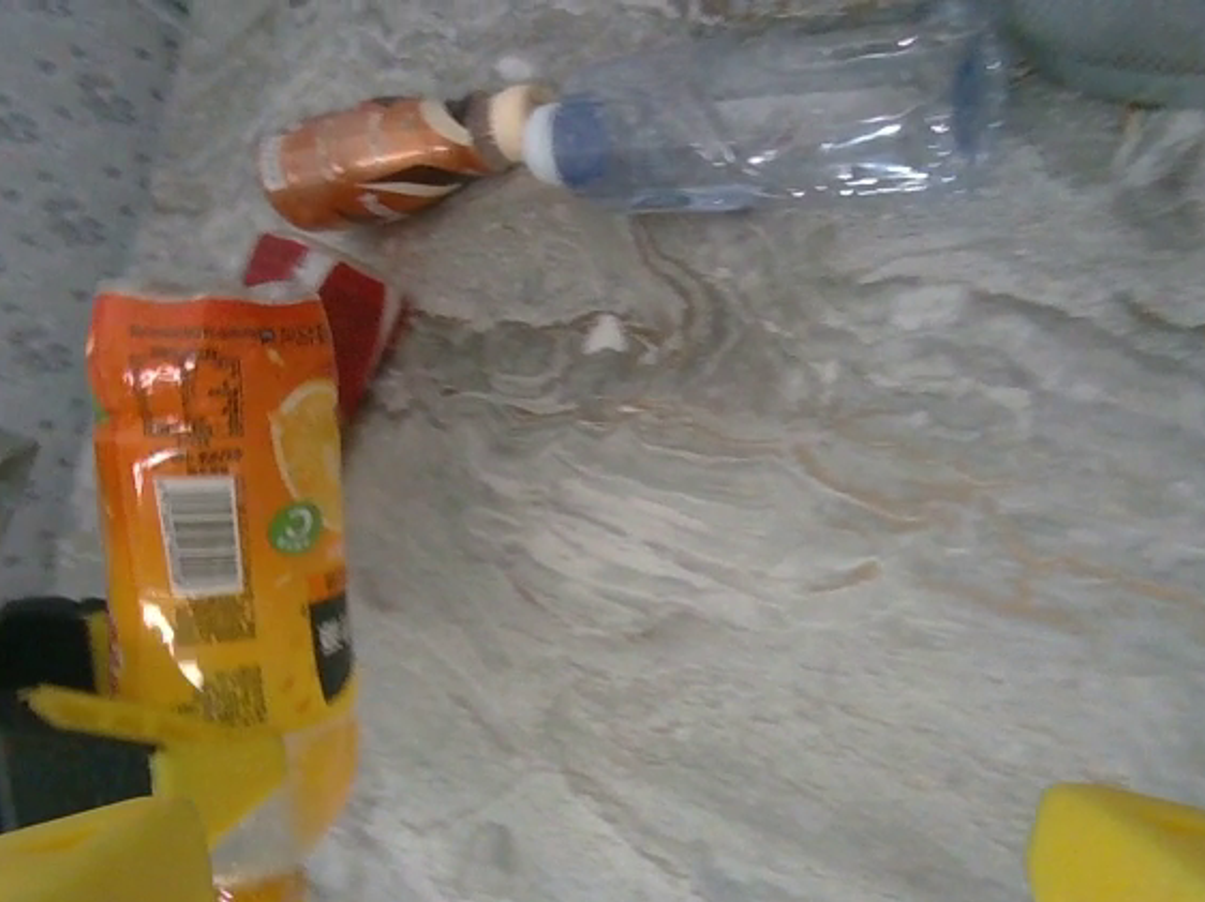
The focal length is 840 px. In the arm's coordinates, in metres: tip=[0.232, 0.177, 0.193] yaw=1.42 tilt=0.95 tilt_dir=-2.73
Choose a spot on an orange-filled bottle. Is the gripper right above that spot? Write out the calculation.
Orange-filled bottle: pixel (213, 386)
Spot straight below the gripper: (1004, 798)
Gap right in the image ~ -0.133 m
Gap up in the image ~ 0.101 m
Image right, in the arm's axes = (cos(yaw), sin(yaw)) = (cos(1.42), sin(1.42)) = (0.150, 0.989)
Image up, in the arm's axes = (-sin(yaw), cos(yaw)) = (-0.989, 0.150)
Move = gap right * image right + gap up * image up = -0.133 * (0.150, 0.989) + 0.101 * (-0.989, 0.150) = (-0.120, -0.116) m
Goal = tip + move = (0.232, 0.177) + (-0.120, -0.116) = (0.112, 0.061) m
Length of the move = sqrt((-0.120)**2 + (-0.116)**2) = 0.167 m
Lined up (within 0.02 m)? 0.167 >= 0.02, so no
